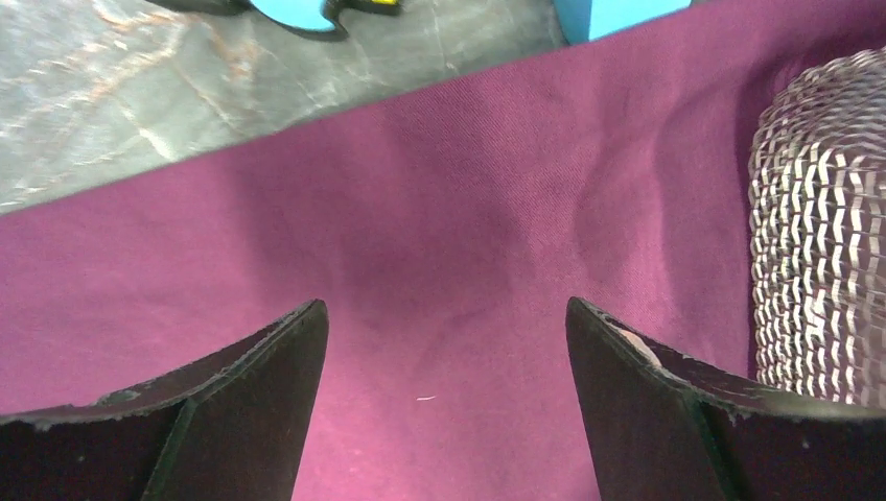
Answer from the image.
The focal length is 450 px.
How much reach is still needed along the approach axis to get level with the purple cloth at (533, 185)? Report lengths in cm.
about 3.7cm
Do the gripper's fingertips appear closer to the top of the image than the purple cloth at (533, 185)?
no
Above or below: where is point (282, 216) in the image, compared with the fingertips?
above
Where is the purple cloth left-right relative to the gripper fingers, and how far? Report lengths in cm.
3.1cm to the right
